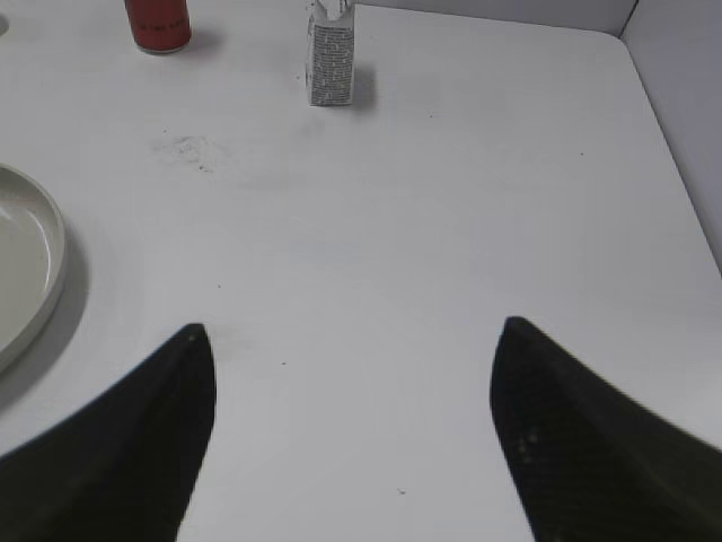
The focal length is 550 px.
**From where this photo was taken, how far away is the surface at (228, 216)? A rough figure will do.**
Approx. 43 centimetres

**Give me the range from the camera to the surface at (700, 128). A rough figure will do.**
Approx. 48 centimetres

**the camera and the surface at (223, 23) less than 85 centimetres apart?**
Yep

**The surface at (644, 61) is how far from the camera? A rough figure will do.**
Approx. 59 centimetres

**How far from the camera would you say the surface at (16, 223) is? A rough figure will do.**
Approx. 41 centimetres

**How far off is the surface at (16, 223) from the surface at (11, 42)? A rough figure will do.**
Approx. 28 centimetres

